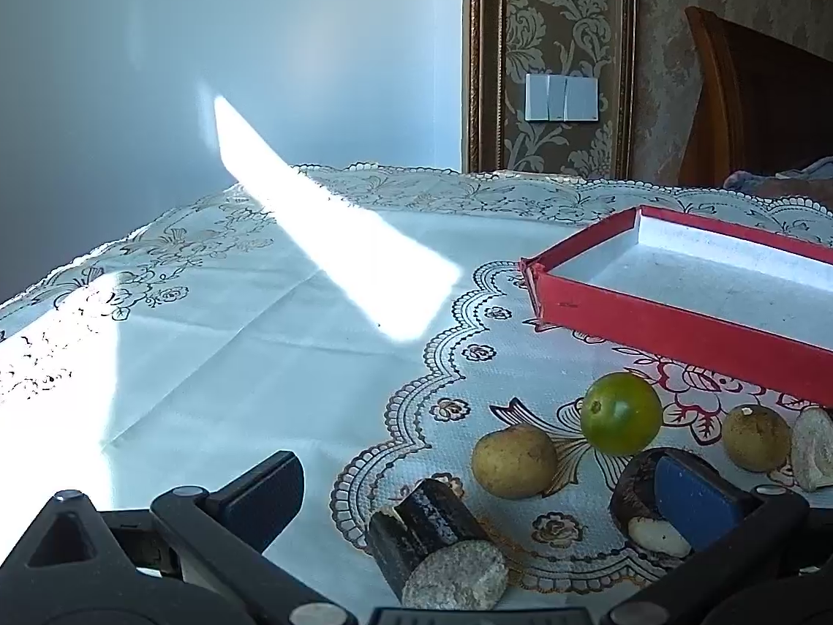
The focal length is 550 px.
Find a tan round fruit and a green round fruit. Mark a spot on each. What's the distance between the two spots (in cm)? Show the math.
Tan round fruit: pixel (513, 463), depth ≈ 18.3 cm
Green round fruit: pixel (619, 413), depth ≈ 20.3 cm
Gap across the image ≈ 4.4 cm
Depth gap = 20.3 − 18.3 = 2.0 cm
Straight-line distance = √(gap across the image² + depth gap²) = √(4.4² + 2.0²) = 4.8 cm
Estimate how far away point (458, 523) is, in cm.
14.3
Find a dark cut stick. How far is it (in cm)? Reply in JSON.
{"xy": [433, 540], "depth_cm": 13.6}
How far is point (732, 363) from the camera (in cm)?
25.9
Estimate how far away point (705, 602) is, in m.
0.060
